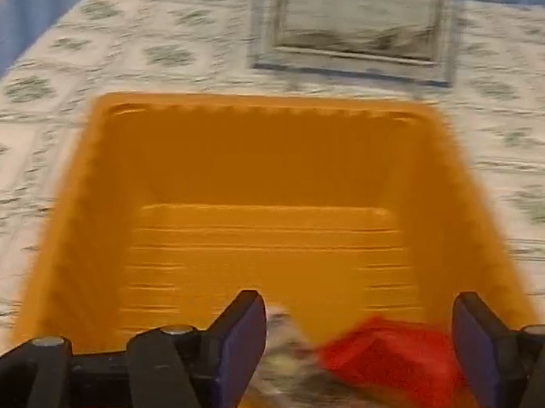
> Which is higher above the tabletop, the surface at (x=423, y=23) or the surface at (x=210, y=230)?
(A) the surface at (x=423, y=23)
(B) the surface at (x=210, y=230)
A
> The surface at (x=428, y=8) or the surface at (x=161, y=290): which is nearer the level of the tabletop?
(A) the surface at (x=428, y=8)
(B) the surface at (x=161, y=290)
B
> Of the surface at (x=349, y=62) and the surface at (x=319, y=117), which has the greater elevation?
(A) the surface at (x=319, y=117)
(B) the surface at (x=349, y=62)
A
